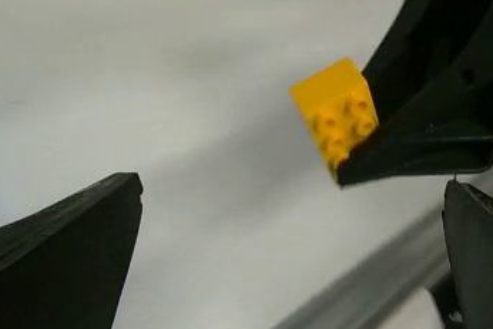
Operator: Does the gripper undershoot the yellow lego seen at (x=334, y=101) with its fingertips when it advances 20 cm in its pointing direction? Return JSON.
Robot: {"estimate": false}
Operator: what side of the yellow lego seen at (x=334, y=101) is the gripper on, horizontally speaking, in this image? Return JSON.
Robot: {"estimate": "left"}
